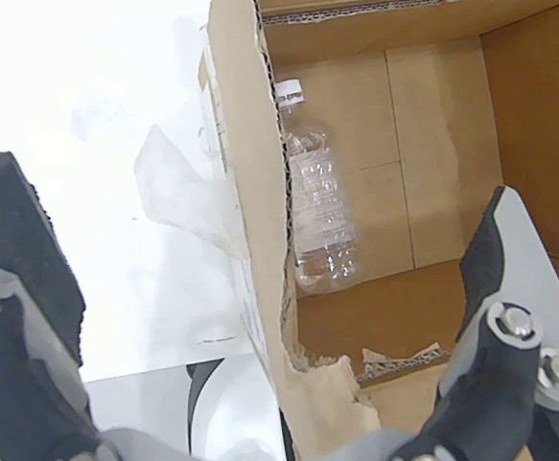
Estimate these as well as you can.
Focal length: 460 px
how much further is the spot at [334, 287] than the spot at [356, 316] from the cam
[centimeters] 5.9
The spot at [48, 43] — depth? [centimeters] 36.8
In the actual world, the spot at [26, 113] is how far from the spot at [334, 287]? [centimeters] 31.7
